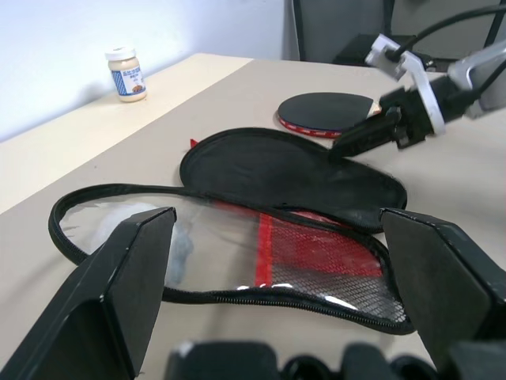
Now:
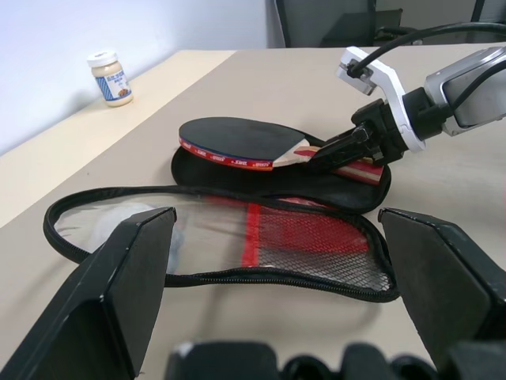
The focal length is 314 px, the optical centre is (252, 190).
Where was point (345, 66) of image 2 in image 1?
moved
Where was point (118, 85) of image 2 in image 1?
[134, 80]
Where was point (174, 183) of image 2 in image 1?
[183, 184]
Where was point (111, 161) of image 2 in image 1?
[120, 156]
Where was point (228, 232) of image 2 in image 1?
[239, 244]
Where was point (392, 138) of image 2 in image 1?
moved
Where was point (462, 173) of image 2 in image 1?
[478, 205]
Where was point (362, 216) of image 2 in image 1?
[376, 239]
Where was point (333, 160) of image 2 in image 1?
moved
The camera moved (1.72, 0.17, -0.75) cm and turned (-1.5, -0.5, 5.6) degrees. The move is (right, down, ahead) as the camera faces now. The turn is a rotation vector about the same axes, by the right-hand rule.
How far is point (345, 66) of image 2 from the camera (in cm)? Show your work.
Match in image 1: it moved, so can't triangulate
Depth by eye: about 29.8 cm
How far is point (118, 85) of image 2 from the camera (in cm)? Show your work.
Match in image 1: (134, 80)
Lens distortion: small
With the camera's turn undone = (134, 80) rotated by (1.5, 0.5, -5.6) degrees = (125, 83)
Parallax in x = 125 - 118 = 7 px, too small to triangulate
Depth by eye: about 65.5 cm
